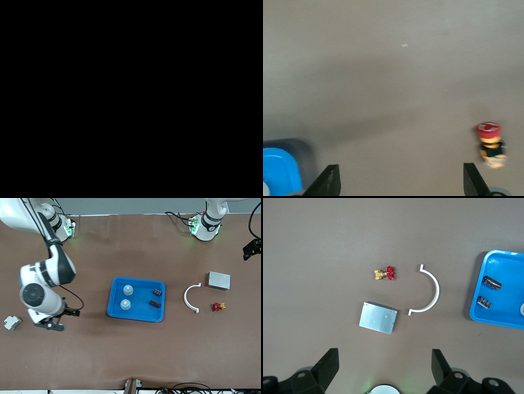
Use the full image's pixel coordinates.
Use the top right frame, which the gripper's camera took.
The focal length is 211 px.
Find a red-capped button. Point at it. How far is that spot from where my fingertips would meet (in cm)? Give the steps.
Where the fingertips would meet: at (401, 167), depth ≈ 16.4 cm
Red-capped button: at (490, 144), depth ≈ 36.7 cm
Forward = object depth − fingertip depth = 36.7 − 16.4 = 20.3 cm
Right of the fingertips ≈ 14.2 cm
Down from the fingertips ≈ 3.3 cm
Total distance = √(forward² + right² + down²) = √(20.3² + 14.2² + 3.3²) = 25.0 cm
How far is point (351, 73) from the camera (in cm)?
34.4
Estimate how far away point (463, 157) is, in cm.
39.8
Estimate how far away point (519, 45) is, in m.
0.365
